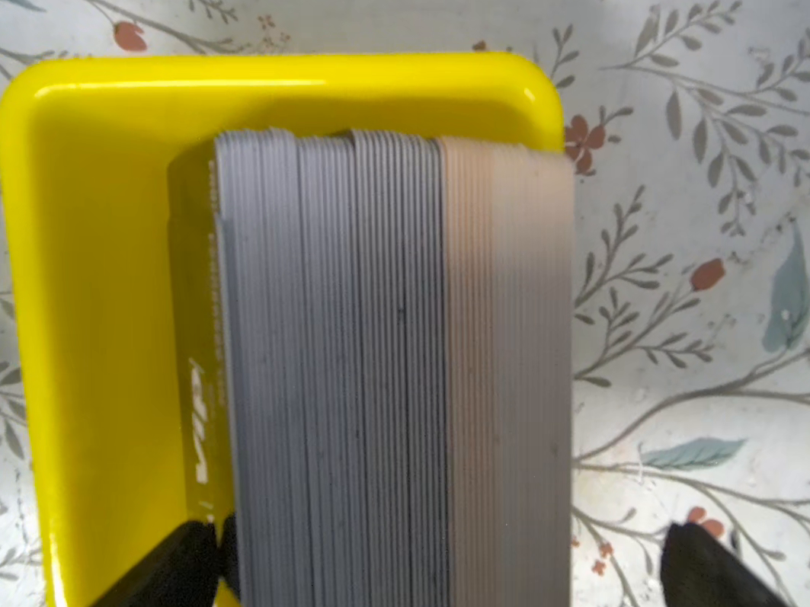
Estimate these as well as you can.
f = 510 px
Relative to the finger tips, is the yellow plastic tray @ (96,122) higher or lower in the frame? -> The yellow plastic tray @ (96,122) is higher in the frame.
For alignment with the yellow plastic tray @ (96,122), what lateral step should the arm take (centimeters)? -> Estimate: 6.1 cm left.
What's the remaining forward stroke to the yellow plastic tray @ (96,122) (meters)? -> About 0.026 m along the axis.
